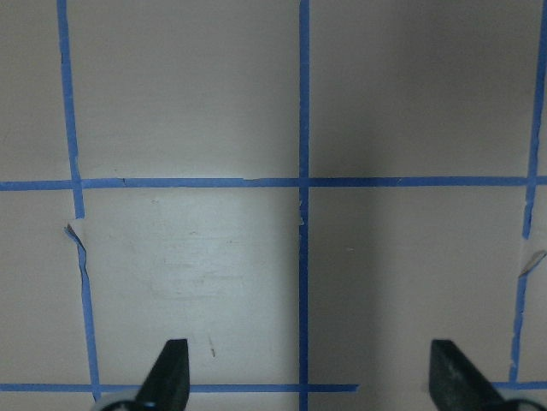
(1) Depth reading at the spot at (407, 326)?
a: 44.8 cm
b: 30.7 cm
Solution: a
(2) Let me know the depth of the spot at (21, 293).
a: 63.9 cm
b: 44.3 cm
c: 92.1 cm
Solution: b
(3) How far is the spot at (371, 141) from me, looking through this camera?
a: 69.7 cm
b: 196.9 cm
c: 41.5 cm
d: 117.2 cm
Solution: c
